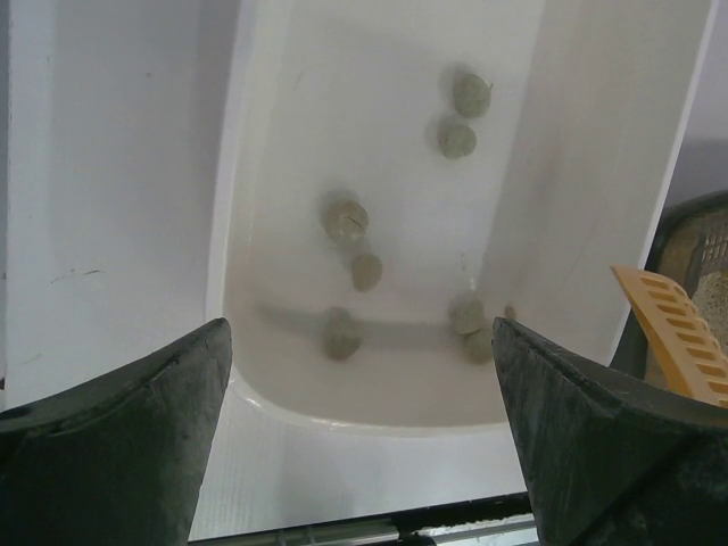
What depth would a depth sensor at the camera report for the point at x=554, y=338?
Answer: About 41.2cm from the camera.
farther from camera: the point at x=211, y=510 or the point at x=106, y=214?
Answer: That's the point at x=211, y=510.
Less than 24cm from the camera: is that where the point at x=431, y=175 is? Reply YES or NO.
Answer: NO
